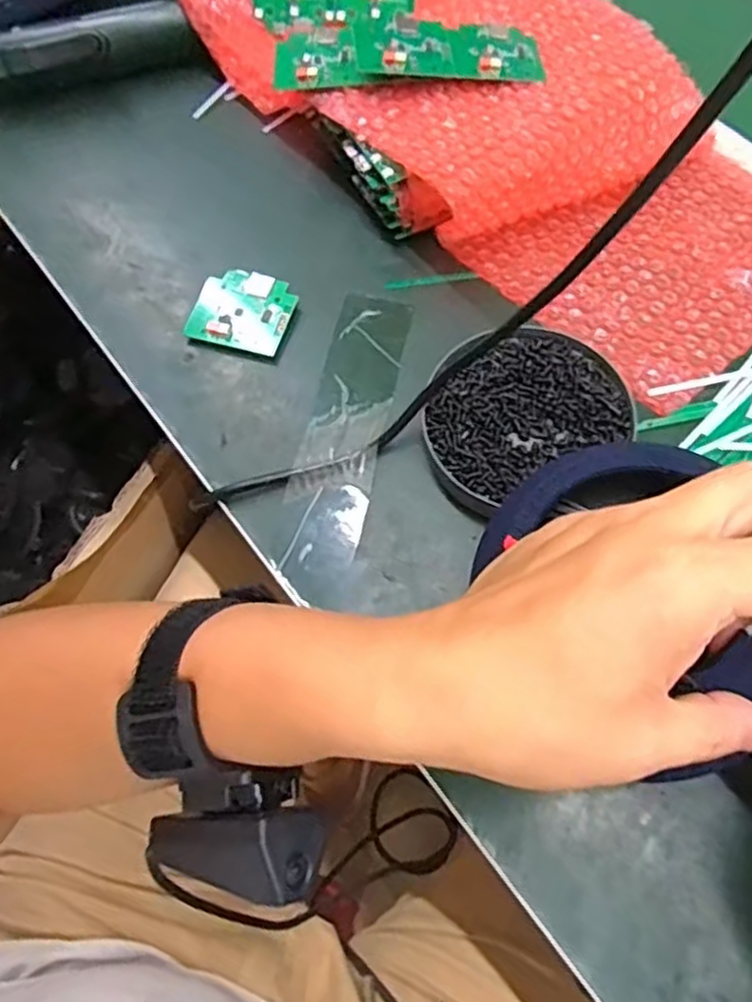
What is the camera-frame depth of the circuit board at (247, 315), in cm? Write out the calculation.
Edges: (196, 299), (291, 323)
Real span parallel to the image plane ≈ 6.0 cm
Span in pixels = √((291 − 196)² + (323 − 299)²) = 98 px
Focal length ≈ 720 px
Depth = focal length × real span / span in pixels = 720 × 6.0 / 98 = 44.1 cm
